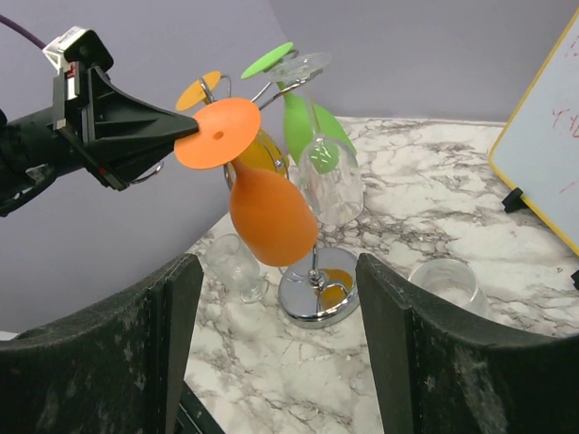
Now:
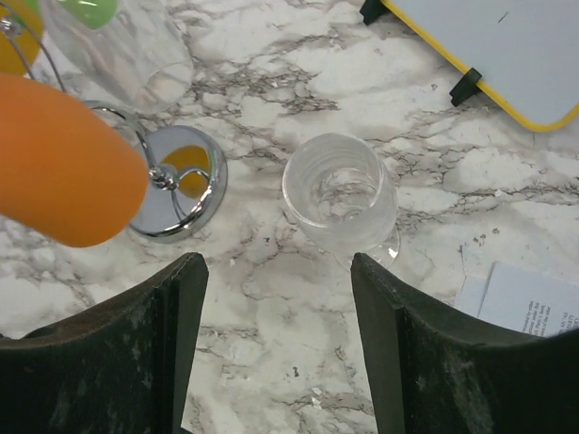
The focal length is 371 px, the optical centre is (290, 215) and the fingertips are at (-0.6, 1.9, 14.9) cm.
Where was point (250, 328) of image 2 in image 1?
[346, 416]
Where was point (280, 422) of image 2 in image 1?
out of view
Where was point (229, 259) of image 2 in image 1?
[346, 355]
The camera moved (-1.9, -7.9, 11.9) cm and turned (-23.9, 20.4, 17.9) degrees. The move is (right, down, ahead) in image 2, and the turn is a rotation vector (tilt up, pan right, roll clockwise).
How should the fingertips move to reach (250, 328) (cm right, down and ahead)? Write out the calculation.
Same point in image 1: (346, 416)
Lens distortion: small
With the camera's turn undone = (346, 416) rotated by (23.9, -20.4, -17.9) degrees = (244, 241)
Parallax in y = 241 − 328 = -87 px
Pixels from centre = 241 − 215 = 26 px
Depth = (focal length × move down − pixels from centre × move ahead) / parallax = (371 × (-7.9) − 26 × 11.9) / (-87) = (-2930.9 − 309.4) / (-87) = -3240.3 / (-87) = 37.2 cm
Right of the camera = (x − centre x) × depth / focal length = (250 − 290) × 37.2 / 371 = -4.0 cm
Down from the camera = (y − centre y) × depth / focal length = (328 − 215) × 37.2 / 371 = 11.3 cm
From the fingertips = (right, down, depth) − fingertips = (-4.0, 11.3, 37.2) − (-0.6, 1.9, 14.9) = (-3.4, 9.4, 22.3) cm
If I closed now, would that point be between the fingertips? no
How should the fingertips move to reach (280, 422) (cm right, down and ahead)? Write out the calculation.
Same point in image 1: out of view, so can't triangulate
Estimated depth ≈ 34.9 cm
Right of the camera ≈ -1.0 cm
Down from the camera ≈ 19.7 cm
From the fingertips = (right, down, depth) − fingertips = (-1.0, 19.7, 34.9) − (-0.6, 1.9, 14.9) = (-0.4, 17.8, 20.0) cm
If I closed now, would that point be between the fingertips? no
